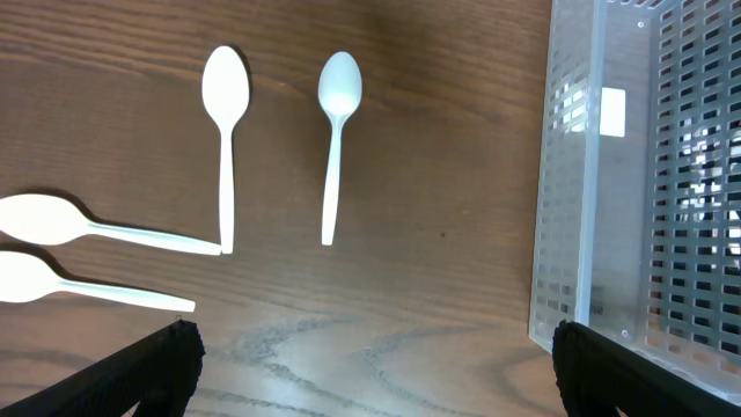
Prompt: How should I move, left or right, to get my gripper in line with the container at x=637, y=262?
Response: right

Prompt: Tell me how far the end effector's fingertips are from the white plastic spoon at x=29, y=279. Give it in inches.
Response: 13.0 in

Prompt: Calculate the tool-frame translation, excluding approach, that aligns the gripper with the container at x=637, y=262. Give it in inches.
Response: right: 9.5 in; down: 4.8 in

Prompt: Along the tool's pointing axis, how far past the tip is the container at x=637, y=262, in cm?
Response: 21.6 cm

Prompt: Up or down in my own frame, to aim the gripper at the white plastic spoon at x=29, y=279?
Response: down

